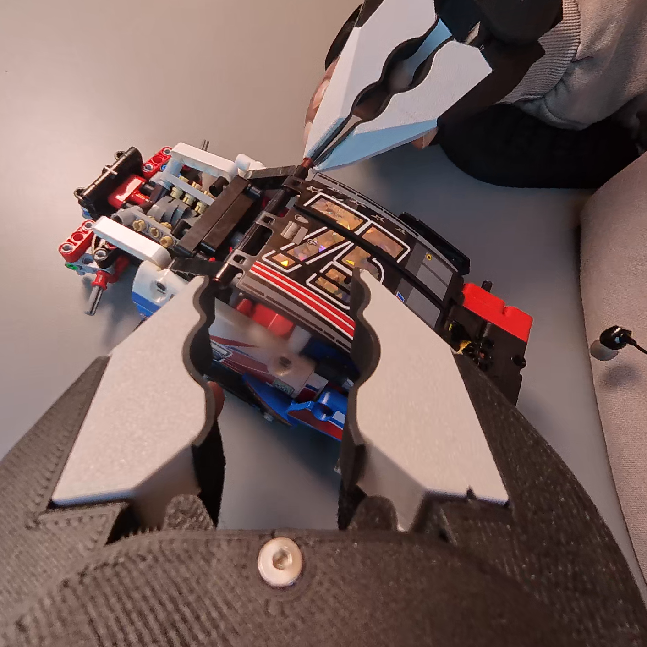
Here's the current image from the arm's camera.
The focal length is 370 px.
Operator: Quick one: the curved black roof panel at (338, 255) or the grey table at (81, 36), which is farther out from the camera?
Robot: The grey table
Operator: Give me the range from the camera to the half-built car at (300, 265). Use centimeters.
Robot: 14.9 cm
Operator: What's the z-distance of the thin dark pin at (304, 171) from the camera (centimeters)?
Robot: 17.3 cm
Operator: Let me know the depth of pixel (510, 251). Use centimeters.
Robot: 28.5 cm
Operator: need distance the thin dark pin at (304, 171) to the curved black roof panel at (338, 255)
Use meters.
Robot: 0.049 m
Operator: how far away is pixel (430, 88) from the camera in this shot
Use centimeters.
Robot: 18.1 cm
